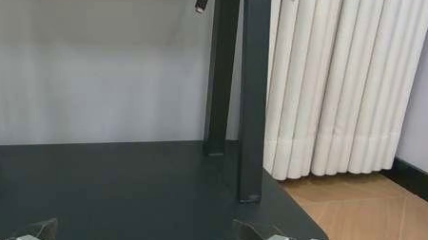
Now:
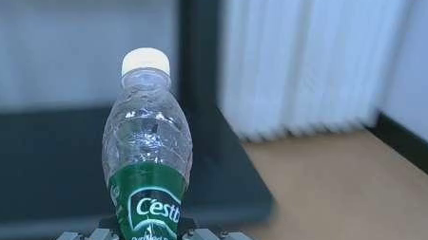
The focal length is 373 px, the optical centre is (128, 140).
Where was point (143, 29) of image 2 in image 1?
[172, 71]
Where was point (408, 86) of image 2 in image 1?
[427, 133]
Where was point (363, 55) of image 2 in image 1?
[383, 102]
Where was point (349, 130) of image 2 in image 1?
[367, 172]
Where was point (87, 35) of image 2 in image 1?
[119, 74]
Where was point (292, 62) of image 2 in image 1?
[318, 106]
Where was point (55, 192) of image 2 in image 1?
[98, 221]
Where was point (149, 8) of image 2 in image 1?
[180, 51]
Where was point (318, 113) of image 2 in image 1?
[341, 157]
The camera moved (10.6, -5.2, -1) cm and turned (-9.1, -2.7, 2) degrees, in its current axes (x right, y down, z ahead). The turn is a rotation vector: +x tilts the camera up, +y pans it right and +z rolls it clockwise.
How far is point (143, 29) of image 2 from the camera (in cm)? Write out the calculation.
Match in image 1: (172, 71)
Lens distortion: small
Without the rotation = (172, 71) rotated by (9.1, 2.7, -2) degrees = (189, 5)
Shift in x = 189 - 143 = 46 px
Pixels from centre = 189 - 128 = 61 px
Depth = (focal length · move right - pixels from centre · move ahead) / shift = (373 · 10.6 - 61 · (-1)) / 46 = (3953.8 - (-61)) / 46 = 4014.8 / 46 = 87.3 cm
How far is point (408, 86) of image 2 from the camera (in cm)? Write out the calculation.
Match in image 1: (427, 133)
Lens distortion: small
Without the rotation = (427, 133) rotated by (9.1, 2.7, -2) degrees = (462, 60)
Shift in x = 462 - 408 = 54 px
Pixels from centre = 462 - 128 = 334 px
Depth = (focal length · move right - pixels from centre · move ahead) / shift = (373 · 10.6 - 334 · (-1)) / 54 = (3953.8 - (-334)) / 54 = 4287.8 / 54 = 79.4 cm
